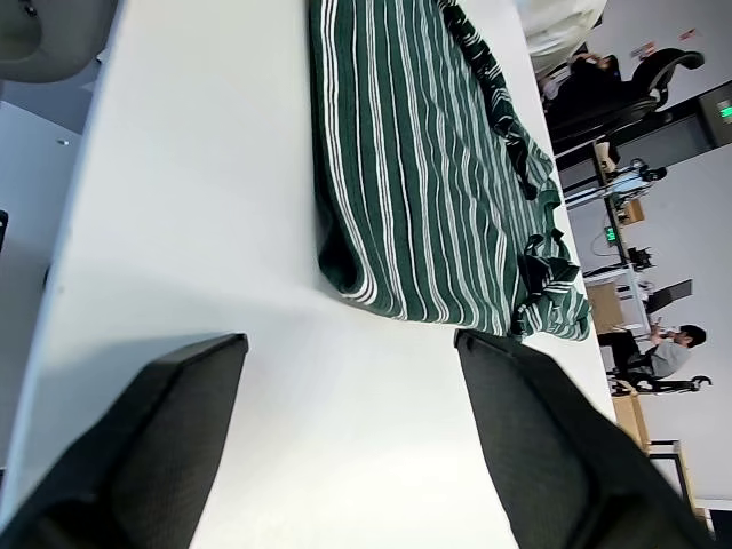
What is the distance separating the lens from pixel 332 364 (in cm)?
13.9

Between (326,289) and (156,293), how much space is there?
6.4 cm

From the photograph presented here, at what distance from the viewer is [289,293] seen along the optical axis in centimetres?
12.9

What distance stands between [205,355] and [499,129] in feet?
1.386

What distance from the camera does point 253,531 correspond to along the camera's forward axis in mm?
103

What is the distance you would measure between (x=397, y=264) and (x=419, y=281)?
0.020 metres

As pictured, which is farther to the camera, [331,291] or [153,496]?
[331,291]

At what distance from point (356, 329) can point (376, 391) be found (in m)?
0.030

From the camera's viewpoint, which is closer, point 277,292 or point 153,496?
point 153,496

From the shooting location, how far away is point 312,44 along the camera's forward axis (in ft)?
0.538

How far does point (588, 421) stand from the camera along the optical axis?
6.0cm

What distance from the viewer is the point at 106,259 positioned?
3.44 inches

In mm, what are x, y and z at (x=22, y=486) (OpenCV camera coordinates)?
(-73, 40, 72)

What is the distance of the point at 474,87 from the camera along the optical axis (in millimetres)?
366

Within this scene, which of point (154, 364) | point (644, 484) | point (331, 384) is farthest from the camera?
point (331, 384)

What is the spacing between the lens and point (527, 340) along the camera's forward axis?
335 mm

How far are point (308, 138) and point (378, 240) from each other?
54 millimetres

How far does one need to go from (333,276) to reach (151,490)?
9.6cm

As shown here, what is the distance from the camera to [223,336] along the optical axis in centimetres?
9.0

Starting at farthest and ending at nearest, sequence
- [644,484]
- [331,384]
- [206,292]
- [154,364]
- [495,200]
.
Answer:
[495,200], [331,384], [206,292], [154,364], [644,484]

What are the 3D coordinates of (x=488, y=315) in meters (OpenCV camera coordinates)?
(0.089, 0.010, 0.244)

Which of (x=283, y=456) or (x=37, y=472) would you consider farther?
(x=283, y=456)

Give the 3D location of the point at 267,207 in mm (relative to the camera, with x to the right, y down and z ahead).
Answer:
(-35, -34, 128)
